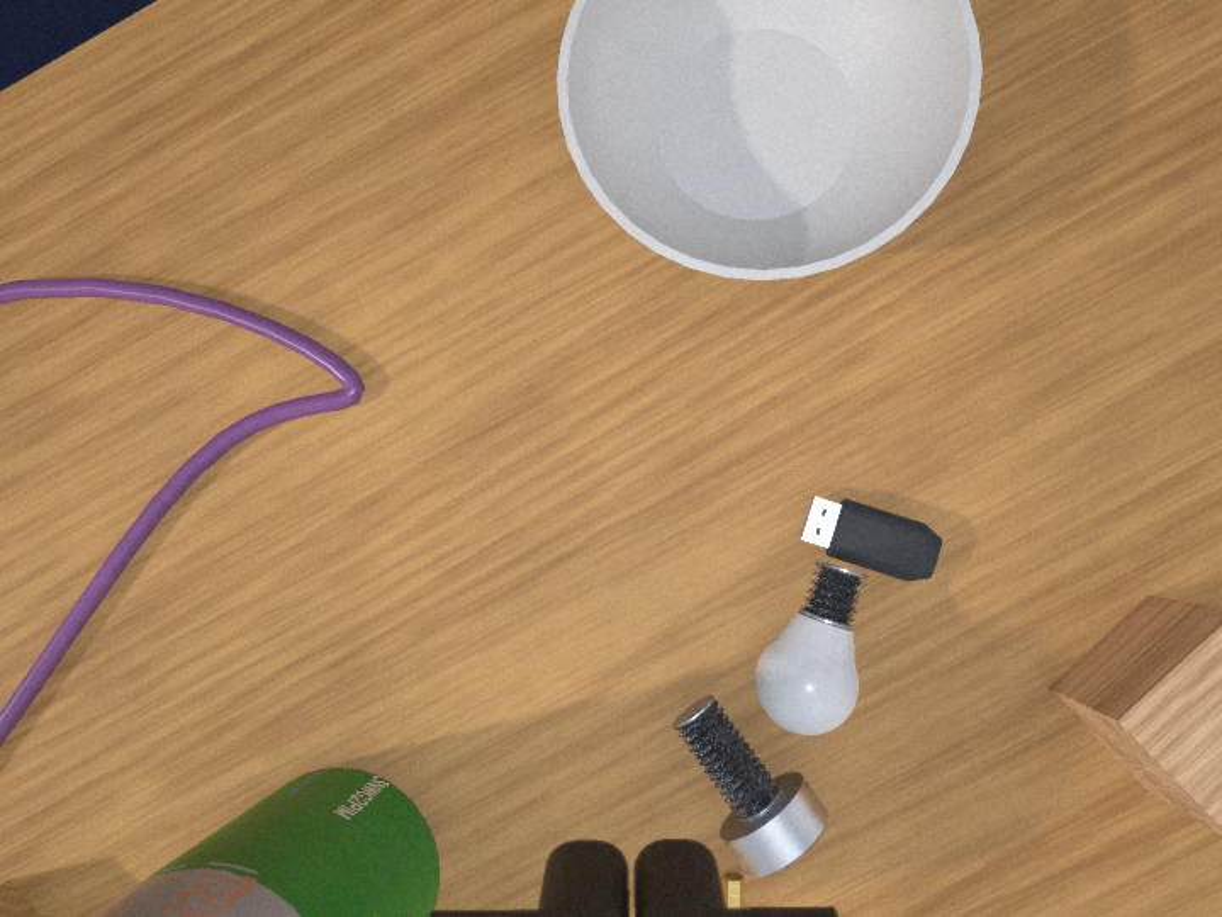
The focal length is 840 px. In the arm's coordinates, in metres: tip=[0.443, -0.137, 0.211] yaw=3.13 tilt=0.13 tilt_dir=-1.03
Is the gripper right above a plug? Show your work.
Plug: at (873, 539)
Going straight down, the gripper lands at: (657, 682)
Gap right in the image ≈ 0.066 m
Gap up in the image ≈ 0.045 m
Image right, in the arm's axes = (cos(yaw), sin(yaw)) = (cos(3.13), sin(3.13)) = (-1.000, 0.012)
Image up, in the arm's axes = (-sin(yaw), cos(yaw)) = (-0.012, -1.000)
Move = gap right × image right + gap up × image up = 0.066 × (-1.000, 0.012) + 0.045 × (-0.012, -1.000) = (-0.067, -0.044) m
Goal = tip + move = (0.443, -0.137) + (-0.067, -0.044) = (0.376, -0.181) m
Distance to move = √((-0.067)² + (-0.044)²) = 0.080 m
Lined up (within 0.02 m)? 0.080 ≥ 0.02, so no
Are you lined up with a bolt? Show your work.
Bolt: at (759, 800)
Going straight down, the gripper lands at: (657, 682)
Gap right in the image ≈ 0.028 m
Gap up in the image ≈ -0.030 m
Image right, in the arm's axes = (cos(yaw), sin(yaw)) = (cos(3.13), sin(3.13)) = (-1.000, 0.012)
Image up, in the arm's axes = (-sin(yaw), cos(yaw)) = (-0.012, -1.000)
Move = gap right × image right + gap up × image up = 0.028 × (-1.000, 0.012) + (-0.030) × (-0.012, -1.000) = (-0.028, 0.030) m
Goal = tip + move = (0.443, -0.137) + (-0.028, 0.030) = (0.415, -0.107) m
Distance to move = √((-0.028)² + 0.030²) = 0.041 m
Lined up (within 0.02 m)? 0.041 ≥ 0.02, so no
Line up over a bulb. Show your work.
Bulb: at (813, 658)
Going straight down, the gripper lands at: (657, 682)
Gap right in the image ≈ 0.045 m
Gap up in the image ≈ 0.013 m
Image right, in the arm's axes = (cos(yaw), sin(yaw)) = (cos(3.13), sin(3.13)) = (-1.000, 0.012)
Image up, in the arm's axes = (-sin(yaw), cos(yaw)) = (-0.012, -1.000)
Move = gap right × image right + gap up × image up = 0.045 × (-1.000, 0.012) + 0.013 × (-0.012, -1.000) = (-0.045, -0.012) m
Goal = tip + move = (0.443, -0.137) + (-0.045, -0.012) = (0.398, -0.149) m
Distance to move = √((-0.045)² + (-0.012)²) = 0.047 m
Lined up to begin with (within 0.02 m)? 0.047 ≥ 0.02, so no
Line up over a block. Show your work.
Block: at (1158, 702)
Going straight down, the gripper lands at: (657, 682)
Gap right in the image ≈ 0.130 m
Gap up in the image ≈ 0.003 m
Image right, in the arm's axes = (cos(yaw), sin(yaw)) = (cos(3.13), sin(3.13)) = (-1.000, 0.012)
Image up, in the arm's axes = (-sin(yaw), cos(yaw)) = (-0.012, -1.000)
Move = gap right × image right + gap up × image up = 0.130 × (-1.000, 0.012) + 0.003 × (-0.012, -1.000) = (-0.130, -0.001) m
Goal = tip + move = (0.443, -0.137) + (-0.130, -0.001) = (0.313, -0.138) m
Distance to move = √((-0.130)² + (-0.001)²) = 0.130 m
Lined up to begin with (within 0.02 m)? 0.130 ≥ 0.02, so no
